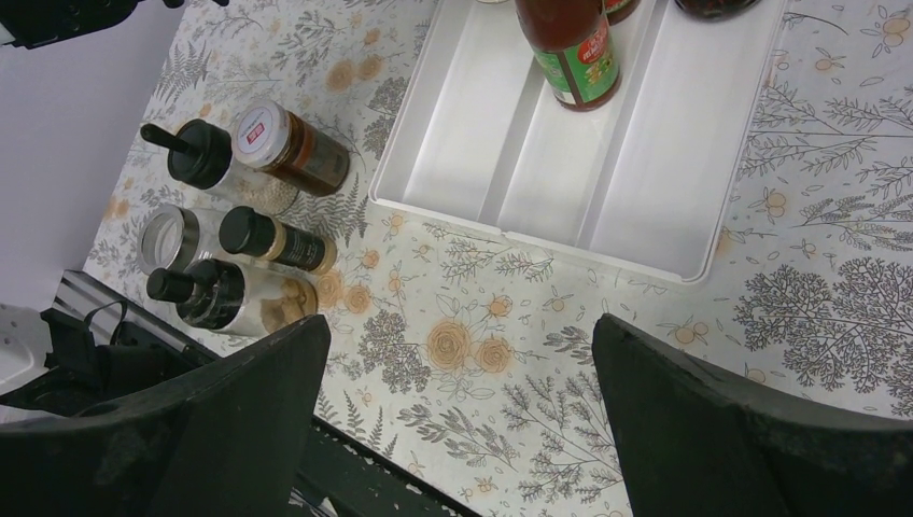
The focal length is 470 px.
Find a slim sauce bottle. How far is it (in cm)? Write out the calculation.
Position in the image: (565, 24)
Opposite edges: (537, 59), (610, 40)
Apparent span = √((610 - 537)² + (59 - 40)²) = 75 px
Physical span ≈ 4.9 cm
Depth = focal length × physical span / apparent span = 470 × 4.9 / 75 = 30.7 cm
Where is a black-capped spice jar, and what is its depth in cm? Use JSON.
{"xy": [255, 236], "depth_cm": 37.6}
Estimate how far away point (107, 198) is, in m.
0.714
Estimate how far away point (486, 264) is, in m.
0.388
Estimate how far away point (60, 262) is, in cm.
69.4
